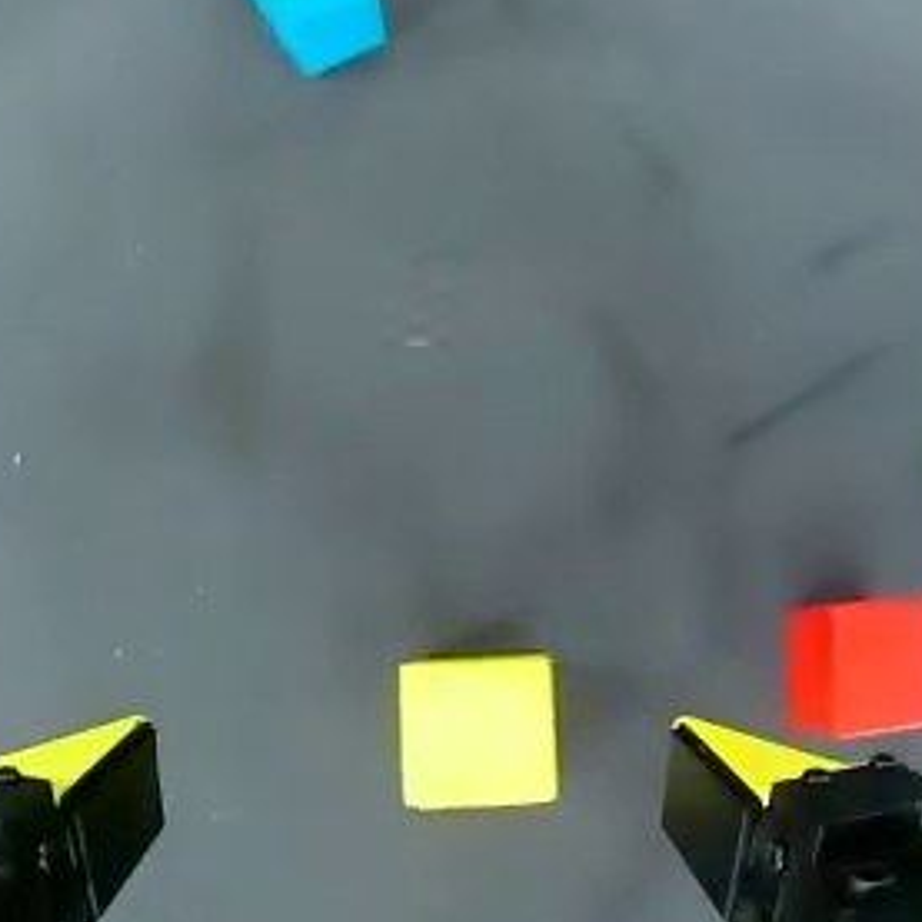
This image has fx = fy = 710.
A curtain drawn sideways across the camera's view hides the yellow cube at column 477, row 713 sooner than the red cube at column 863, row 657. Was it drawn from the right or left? Left
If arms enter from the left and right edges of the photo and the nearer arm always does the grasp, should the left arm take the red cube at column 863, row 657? No
